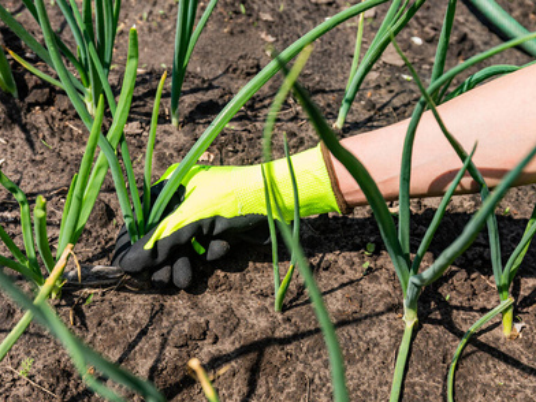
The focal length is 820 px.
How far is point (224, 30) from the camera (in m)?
0.89
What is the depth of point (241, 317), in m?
0.64
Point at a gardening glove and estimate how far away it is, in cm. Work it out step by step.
Pixel: (227, 213)
Endpoints: (112, 263), (331, 167)
Size in the image = √((331 − 112)² + (263 − 167)²) = 239 px
Physical size ≈ 19.5 cm
Distance from the camera = focal length × physical size ÷ size in the image = 820 × 19.5 ÷ 239 = 66.9 cm
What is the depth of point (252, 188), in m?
0.67
